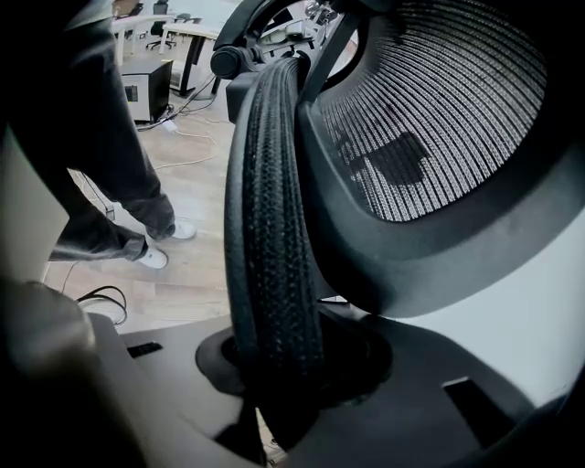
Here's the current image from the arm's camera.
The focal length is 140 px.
Which is closer: the spot at (181, 265), the spot at (213, 196)? Answer in a sentence.
Answer:
The spot at (181, 265) is in front.
depth from camera for the spot at (190, 290)
Measure in centimeters. Tell me briefly.
Answer:
Somewhere near 84.3 centimeters.
Can you tell me which is farther away, the spot at (228, 141) or the spot at (204, 191)? Answer in a sentence.
Answer:
The spot at (228, 141) is deeper.
how far away is the spot at (177, 316) from the camera in this shot
Measure in centimeters. Tell me briefly.
Answer:
73.7 centimeters, roughly.
